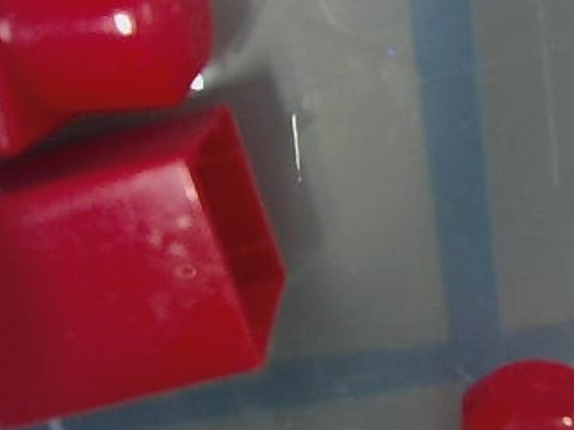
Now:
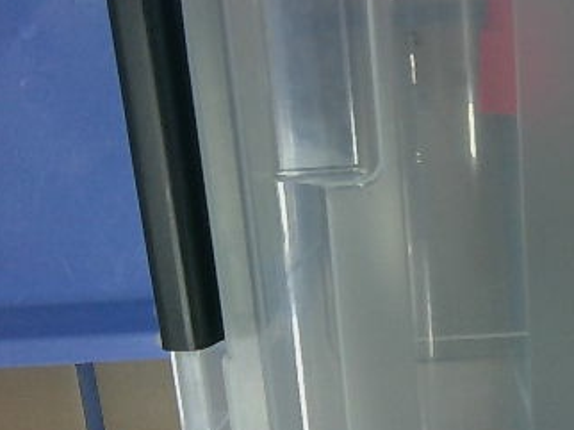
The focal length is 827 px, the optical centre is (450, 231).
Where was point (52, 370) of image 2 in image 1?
out of view
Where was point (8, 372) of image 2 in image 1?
out of view
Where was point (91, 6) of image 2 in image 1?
out of view
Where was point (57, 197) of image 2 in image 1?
out of view
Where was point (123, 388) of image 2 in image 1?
out of view
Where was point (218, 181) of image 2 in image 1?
out of view
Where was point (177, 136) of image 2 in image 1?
out of view
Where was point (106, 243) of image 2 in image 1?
out of view
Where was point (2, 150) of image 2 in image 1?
out of view
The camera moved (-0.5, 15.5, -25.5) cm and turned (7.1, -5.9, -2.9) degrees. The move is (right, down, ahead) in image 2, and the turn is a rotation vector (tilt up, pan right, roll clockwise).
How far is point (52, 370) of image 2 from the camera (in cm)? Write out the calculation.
In image 1: out of view, so can't triangulate
Depth by eye ~ 45.0 cm
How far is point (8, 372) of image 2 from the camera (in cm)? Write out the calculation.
In image 1: out of view, so can't triangulate
Depth by eye ~ 45.0 cm
